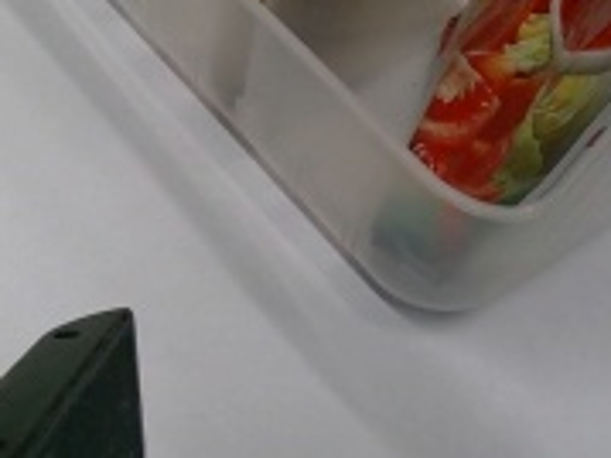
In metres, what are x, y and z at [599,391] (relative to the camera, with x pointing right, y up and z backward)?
(0.079, -0.044, -0.194)

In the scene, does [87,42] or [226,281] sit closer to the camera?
[226,281]

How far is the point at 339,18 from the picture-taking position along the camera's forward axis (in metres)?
0.227

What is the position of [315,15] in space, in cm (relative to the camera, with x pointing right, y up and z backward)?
(0.3, 5.9, -21.5)

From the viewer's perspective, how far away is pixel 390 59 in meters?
0.267

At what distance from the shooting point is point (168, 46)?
9.29 inches

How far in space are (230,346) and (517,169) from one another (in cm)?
8.0

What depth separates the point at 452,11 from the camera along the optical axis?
0.285 m

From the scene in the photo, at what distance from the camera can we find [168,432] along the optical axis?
0.540 feet

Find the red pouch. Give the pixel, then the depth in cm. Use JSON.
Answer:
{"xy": [510, 46], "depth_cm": 18.3}

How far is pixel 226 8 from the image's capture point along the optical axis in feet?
0.643

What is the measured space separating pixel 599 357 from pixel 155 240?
126mm

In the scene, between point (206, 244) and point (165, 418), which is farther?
point (206, 244)

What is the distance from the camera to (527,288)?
0.702 feet

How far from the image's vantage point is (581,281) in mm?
220

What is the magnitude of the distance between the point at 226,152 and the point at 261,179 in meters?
0.014

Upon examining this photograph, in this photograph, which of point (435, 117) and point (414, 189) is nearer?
point (414, 189)

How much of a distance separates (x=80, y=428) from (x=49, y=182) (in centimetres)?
14.2
